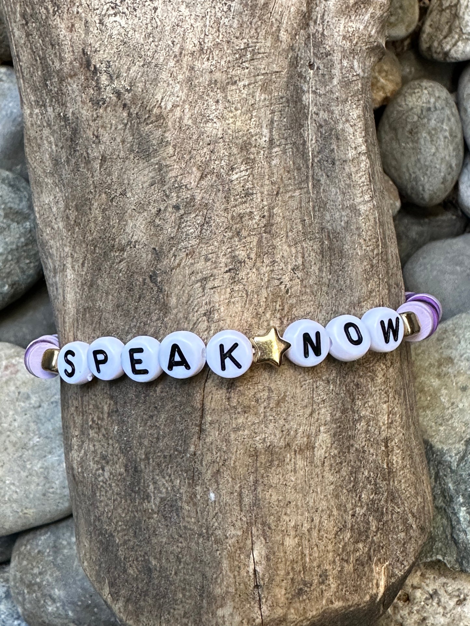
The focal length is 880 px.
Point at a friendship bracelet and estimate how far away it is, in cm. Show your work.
Location: (234, 345)
Endpoints: (27, 370), (438, 323)
Apparent size = √((438 − 27)² + (370 − 323)²) = 414 px
True size ≈ 5.9 cm
Depth = focal length × true size ÷ apparent size = 880 × 5.9 ÷ 414 = 12.5 cm
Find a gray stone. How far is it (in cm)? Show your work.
Location: (422, 142)
Endpoints: (418, 81), (425, 206)
Apparent size = √((425 − 418)² + (206 − 81)²) = 125 px
True size ≈ 2.4 cm
Depth = focal length × true size ÷ apparent size = 880 × 2.4 ÷ 125 = 16.9 cm
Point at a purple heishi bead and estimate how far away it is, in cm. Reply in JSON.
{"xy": [37, 355], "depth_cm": 13.7}
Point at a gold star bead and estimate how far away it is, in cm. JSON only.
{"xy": [269, 348], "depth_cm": 12.3}
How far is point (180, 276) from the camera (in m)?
0.13
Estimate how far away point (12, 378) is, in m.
0.16
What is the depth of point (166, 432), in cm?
12.8
